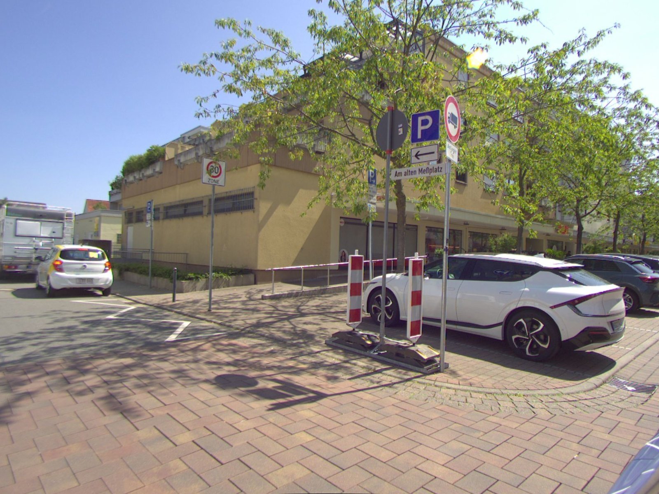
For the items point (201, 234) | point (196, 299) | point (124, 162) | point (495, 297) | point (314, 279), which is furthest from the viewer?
point (124, 162)

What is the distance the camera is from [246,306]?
10342 millimetres

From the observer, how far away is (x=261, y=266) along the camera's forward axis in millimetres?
14842

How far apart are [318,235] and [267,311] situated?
7472mm

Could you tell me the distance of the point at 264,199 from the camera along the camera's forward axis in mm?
14887

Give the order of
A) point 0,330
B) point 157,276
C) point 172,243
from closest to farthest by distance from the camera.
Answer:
point 0,330 → point 157,276 → point 172,243

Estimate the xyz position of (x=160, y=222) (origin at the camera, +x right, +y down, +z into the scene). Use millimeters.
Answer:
(-9130, -1283, 22057)

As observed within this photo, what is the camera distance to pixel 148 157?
22.3 metres

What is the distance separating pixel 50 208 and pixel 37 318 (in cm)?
932

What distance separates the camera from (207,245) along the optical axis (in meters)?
17.8

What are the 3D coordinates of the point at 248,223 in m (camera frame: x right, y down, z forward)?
(-3.03, -0.85, 15.28)

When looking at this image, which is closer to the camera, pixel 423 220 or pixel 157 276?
pixel 157 276

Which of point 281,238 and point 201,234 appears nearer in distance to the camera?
point 281,238

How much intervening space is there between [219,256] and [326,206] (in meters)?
4.87

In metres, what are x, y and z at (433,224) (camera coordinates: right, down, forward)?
(5.65, -1.19, 22.11)

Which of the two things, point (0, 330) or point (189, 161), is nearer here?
point (0, 330)

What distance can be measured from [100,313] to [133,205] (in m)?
18.3

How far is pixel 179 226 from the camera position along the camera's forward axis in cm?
2011

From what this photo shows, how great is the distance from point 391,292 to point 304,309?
2724mm

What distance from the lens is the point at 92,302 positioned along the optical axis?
1087 centimetres

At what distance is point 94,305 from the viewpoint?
10502 millimetres

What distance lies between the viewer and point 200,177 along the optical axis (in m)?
9.24

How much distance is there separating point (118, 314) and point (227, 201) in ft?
27.6
